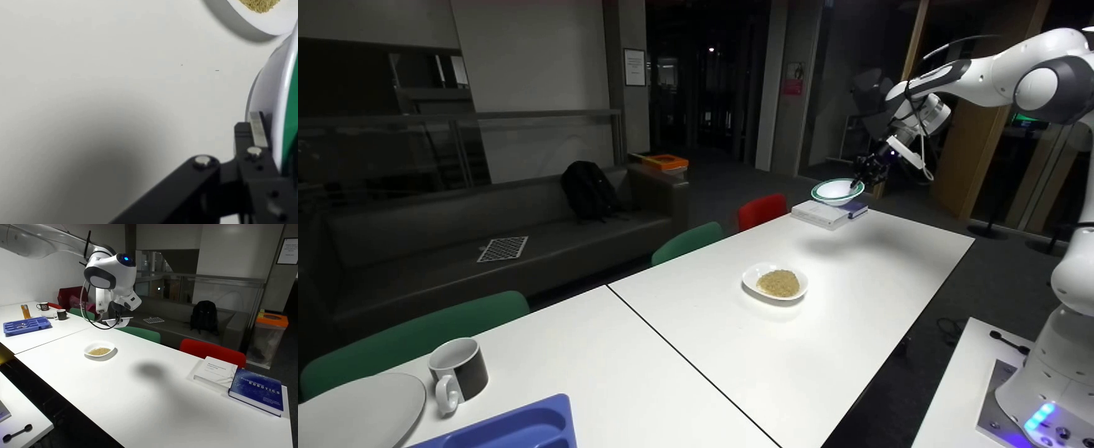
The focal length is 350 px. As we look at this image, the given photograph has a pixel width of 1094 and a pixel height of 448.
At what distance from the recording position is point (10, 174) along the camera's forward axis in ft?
1.452

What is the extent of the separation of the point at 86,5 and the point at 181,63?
147 mm

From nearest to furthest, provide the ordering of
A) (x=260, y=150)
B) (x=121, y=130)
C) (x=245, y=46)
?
(x=260, y=150) → (x=121, y=130) → (x=245, y=46)

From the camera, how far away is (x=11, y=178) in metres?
0.444

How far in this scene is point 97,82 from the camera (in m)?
0.452

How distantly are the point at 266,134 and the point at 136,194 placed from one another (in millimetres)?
395

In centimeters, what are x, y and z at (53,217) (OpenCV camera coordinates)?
(-11.6, 13.2, 47.6)

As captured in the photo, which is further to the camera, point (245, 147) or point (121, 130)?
point (121, 130)

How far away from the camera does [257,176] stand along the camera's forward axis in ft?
0.349

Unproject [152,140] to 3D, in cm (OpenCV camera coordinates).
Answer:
(0.7, 4.1, 50.4)

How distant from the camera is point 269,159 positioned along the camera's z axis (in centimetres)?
11.8

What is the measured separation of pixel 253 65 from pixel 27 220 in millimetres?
378

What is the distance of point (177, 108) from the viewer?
1.661 feet

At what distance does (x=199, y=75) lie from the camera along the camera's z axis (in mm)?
506

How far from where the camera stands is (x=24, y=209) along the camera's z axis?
1.507 feet

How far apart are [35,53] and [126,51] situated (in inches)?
4.12

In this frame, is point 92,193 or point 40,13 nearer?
point 40,13

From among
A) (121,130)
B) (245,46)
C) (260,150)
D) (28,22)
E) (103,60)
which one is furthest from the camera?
(245,46)

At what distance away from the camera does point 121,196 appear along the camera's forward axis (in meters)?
0.507

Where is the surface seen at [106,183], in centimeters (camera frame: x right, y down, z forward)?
(-5.3, 9.5, 49.3)

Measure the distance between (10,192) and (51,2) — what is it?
0.224 metres

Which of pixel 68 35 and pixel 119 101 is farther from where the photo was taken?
pixel 119 101

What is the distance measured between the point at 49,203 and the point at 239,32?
0.349m
